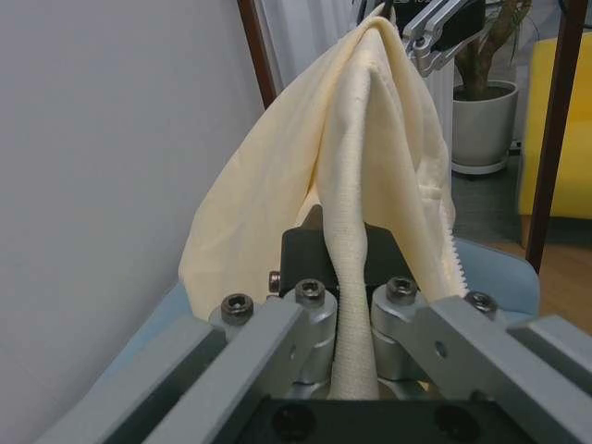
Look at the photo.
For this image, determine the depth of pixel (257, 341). 9.7 centimetres
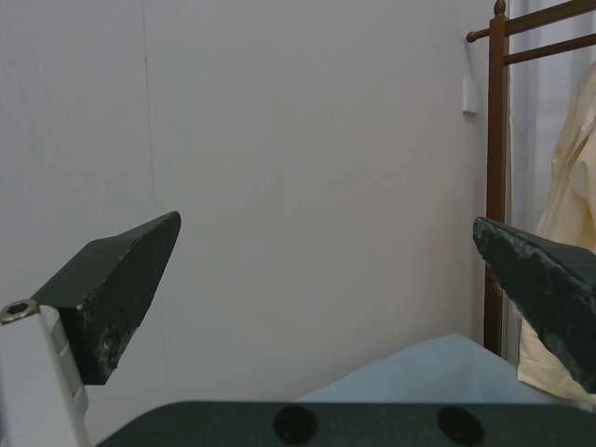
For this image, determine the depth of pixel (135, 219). 49.3 centimetres
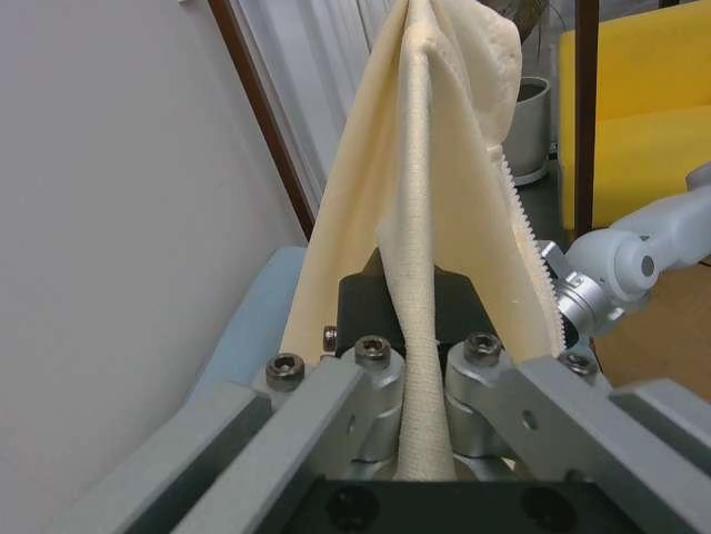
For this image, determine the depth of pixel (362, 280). 18.5 centimetres
